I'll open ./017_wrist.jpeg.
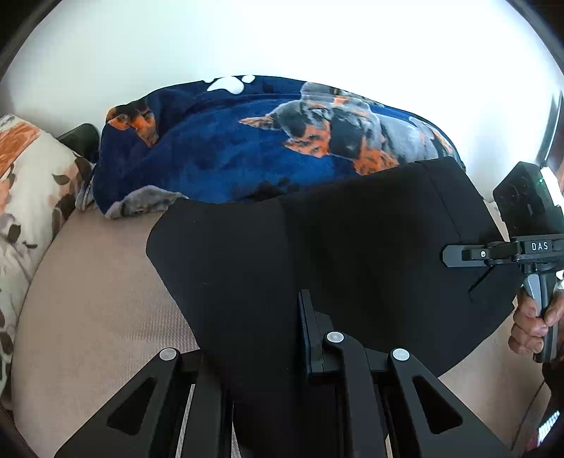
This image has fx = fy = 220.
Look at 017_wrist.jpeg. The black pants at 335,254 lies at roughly 15.1cm from the camera.
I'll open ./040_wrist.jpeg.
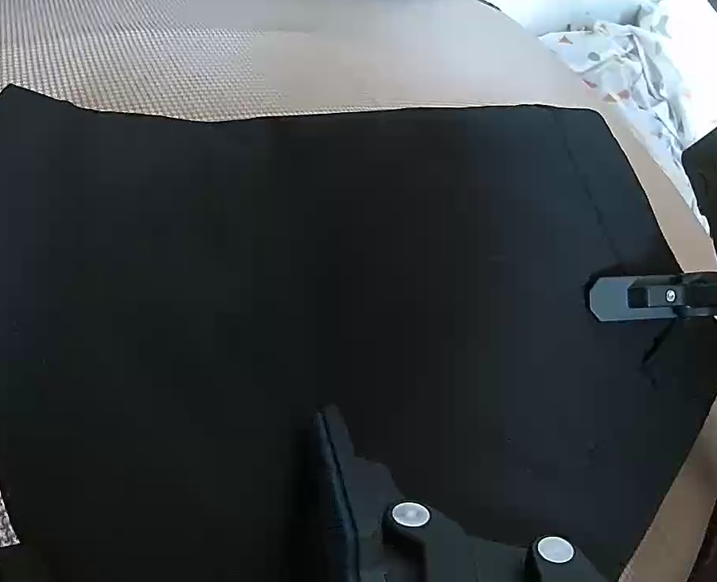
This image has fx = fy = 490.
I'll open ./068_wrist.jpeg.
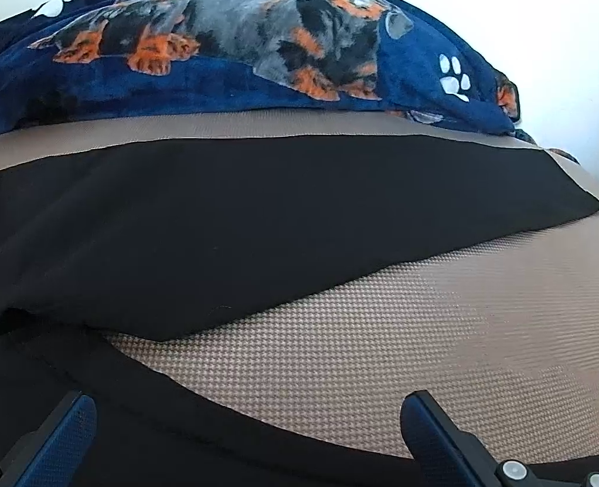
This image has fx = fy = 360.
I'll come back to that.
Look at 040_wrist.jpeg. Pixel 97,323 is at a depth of 11.2cm.
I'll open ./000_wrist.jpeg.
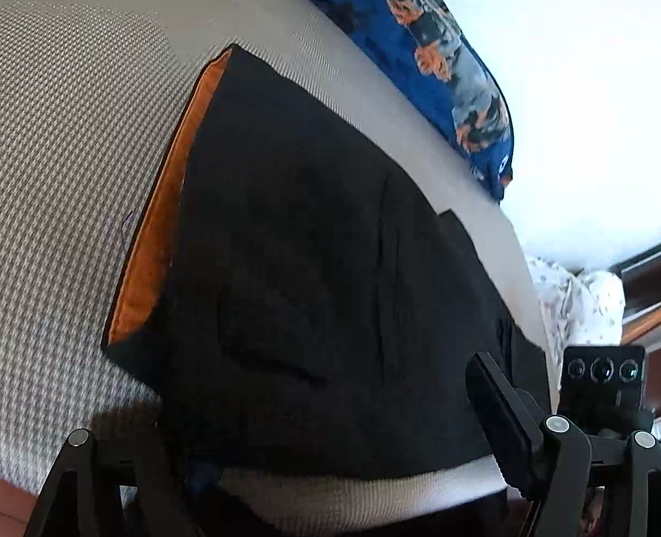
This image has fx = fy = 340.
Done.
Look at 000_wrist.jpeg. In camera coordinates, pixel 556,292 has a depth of 110.3cm.
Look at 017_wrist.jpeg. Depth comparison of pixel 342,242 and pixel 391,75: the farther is pixel 391,75.
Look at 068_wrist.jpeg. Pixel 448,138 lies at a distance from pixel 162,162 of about 36.0cm.
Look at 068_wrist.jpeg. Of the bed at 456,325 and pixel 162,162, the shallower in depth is the bed at 456,325.
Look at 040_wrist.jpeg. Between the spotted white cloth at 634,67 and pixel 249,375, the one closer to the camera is pixel 249,375.
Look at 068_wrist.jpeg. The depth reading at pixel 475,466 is 6.7cm.
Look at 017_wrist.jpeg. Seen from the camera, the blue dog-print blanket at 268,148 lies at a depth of 25.6cm.
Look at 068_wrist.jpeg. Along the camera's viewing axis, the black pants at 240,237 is 22.5cm out.
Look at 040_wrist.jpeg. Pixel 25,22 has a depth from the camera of 19.8cm.
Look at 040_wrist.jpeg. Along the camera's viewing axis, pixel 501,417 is 16.5cm out.
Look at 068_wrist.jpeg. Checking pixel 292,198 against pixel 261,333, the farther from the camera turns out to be pixel 292,198.
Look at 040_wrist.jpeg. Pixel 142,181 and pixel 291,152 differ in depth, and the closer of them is pixel 142,181.
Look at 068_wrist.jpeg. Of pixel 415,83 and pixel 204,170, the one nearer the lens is pixel 204,170.
